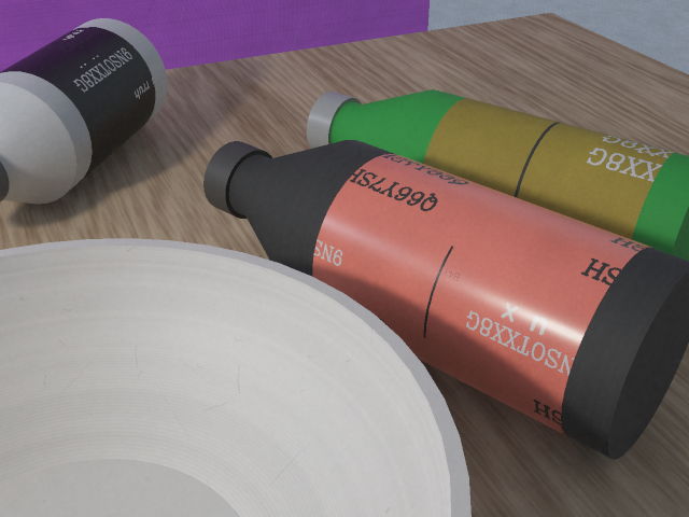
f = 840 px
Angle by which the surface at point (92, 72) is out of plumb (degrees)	48
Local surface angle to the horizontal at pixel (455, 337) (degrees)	86
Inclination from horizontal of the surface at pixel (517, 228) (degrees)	12
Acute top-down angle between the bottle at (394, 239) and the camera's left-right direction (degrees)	40
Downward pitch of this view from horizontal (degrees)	33
